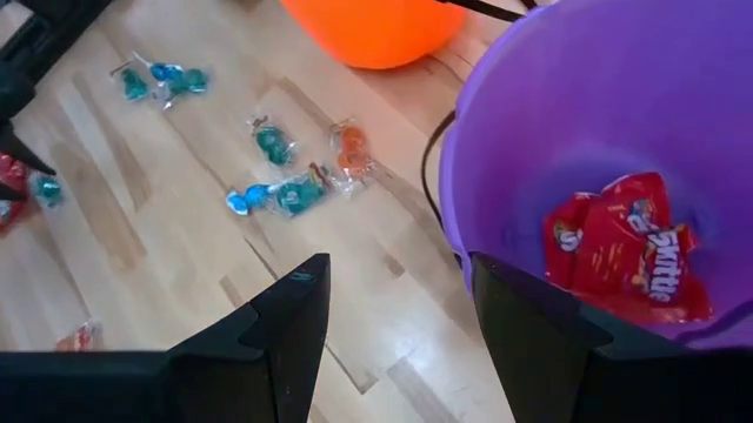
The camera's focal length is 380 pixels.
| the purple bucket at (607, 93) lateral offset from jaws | 12.6 centimeters to the right |
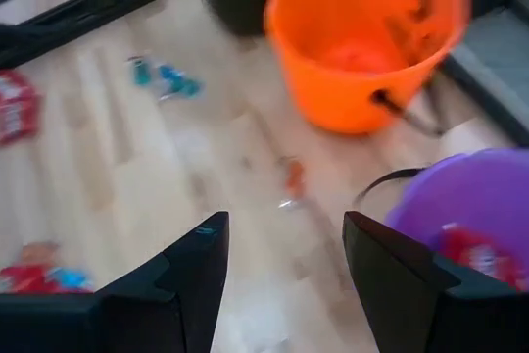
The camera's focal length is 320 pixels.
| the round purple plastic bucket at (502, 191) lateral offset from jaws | 18.1 centimeters to the right |
